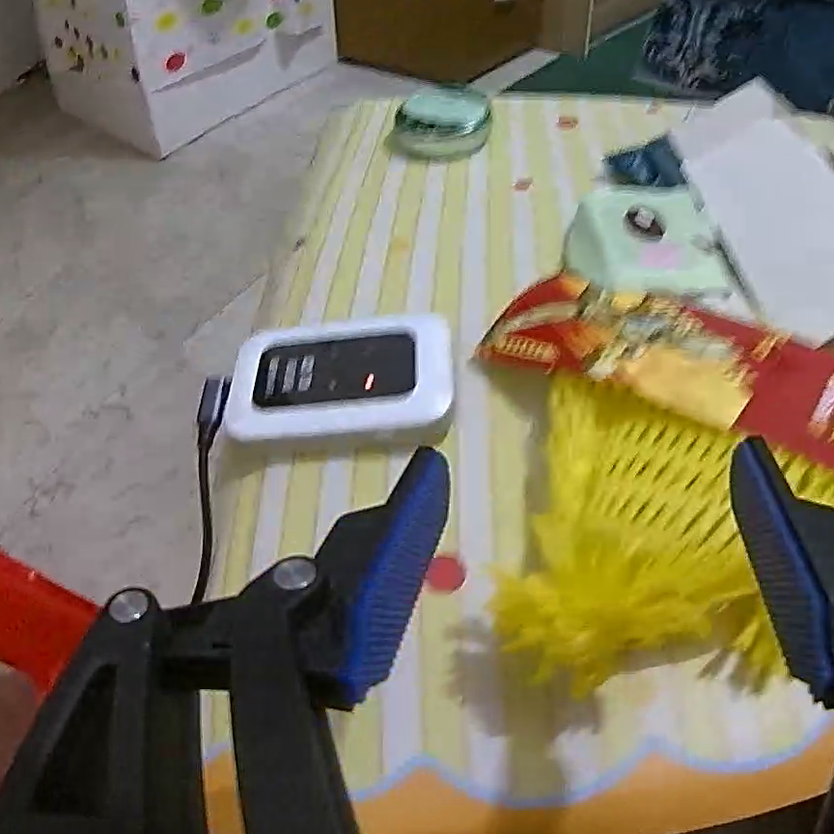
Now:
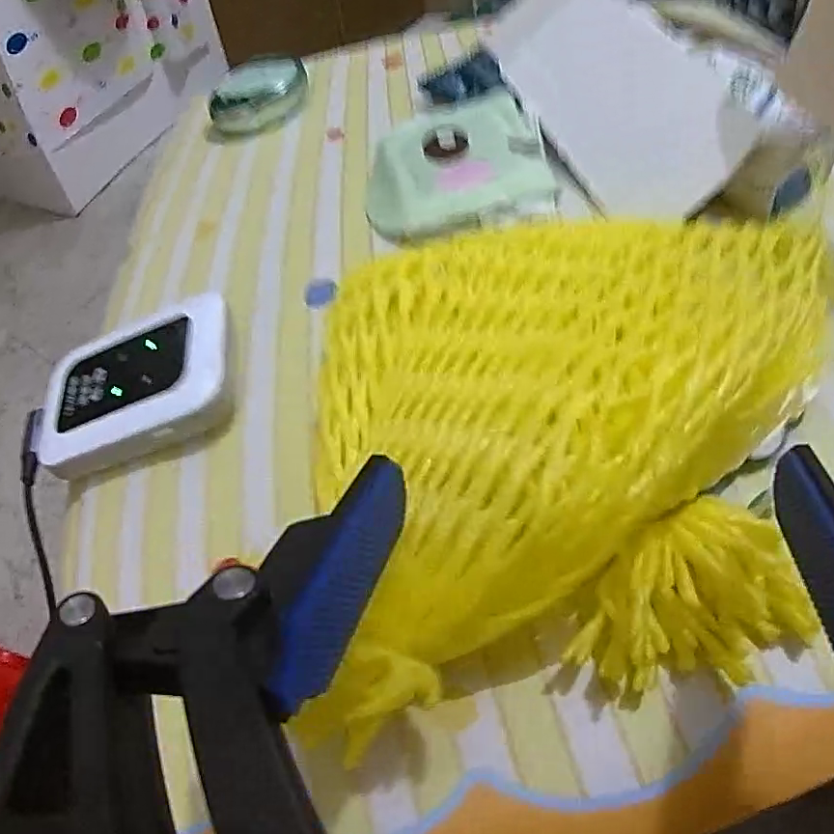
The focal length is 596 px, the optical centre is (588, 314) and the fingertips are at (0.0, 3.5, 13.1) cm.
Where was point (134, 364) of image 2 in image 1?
[348, 363]
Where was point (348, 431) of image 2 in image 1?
[574, 476]
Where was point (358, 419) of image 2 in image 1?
[585, 467]
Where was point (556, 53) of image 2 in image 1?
[738, 167]
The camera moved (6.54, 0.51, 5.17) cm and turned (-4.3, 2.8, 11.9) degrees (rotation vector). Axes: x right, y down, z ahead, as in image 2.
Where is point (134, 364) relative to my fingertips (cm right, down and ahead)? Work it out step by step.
Match in image 1: (348, 363)
Lens distortion: too large to triangulate
Depth ≈ 17.3 cm
Right of the camera ≈ -16.8 cm
Down from the camera ≈ 1.8 cm
Offset = (right, down, depth) - fingertips = (-16.8, 1.8, 17.3) - (0.0, 3.5, 13.1) = (-16.8, -1.7, 4.2) cm
Would the fingertips close on that exact spot? no
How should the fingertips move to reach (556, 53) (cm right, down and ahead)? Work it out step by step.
Match in image 1: (738, 167)
Lens distortion: too large to triangulate
Depth ≈ 28.2 cm
Right of the camera ≈ -1.6 cm
Down from the camera ≈ -13.3 cm
Offset = (right, down, depth) - fingertips = (-1.6, -13.3, 28.2) - (0.0, 3.5, 13.1) = (-1.6, -16.8, 15.1) cm
Would the fingertips close on that exact spot? no
